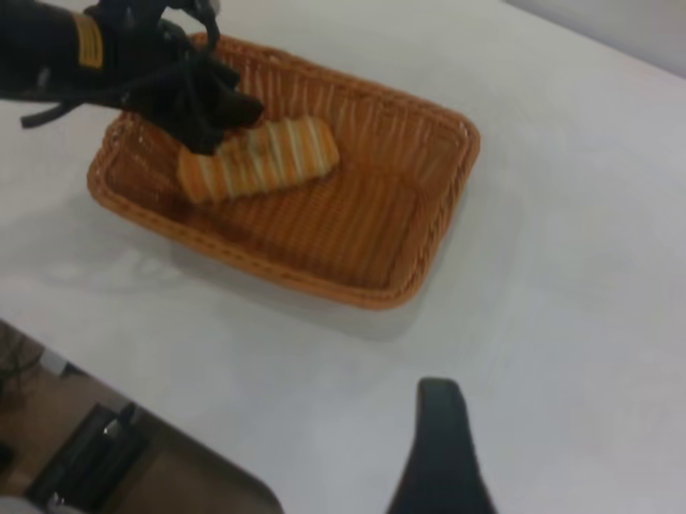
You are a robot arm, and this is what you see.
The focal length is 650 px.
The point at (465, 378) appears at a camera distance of 0.561 metres.
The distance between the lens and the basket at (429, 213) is 0.553 metres.
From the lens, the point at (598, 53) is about 0.692 metres away.
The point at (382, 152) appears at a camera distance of 0.615 metres.
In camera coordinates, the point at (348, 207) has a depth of 0.611 metres.
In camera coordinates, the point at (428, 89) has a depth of 0.677 metres.
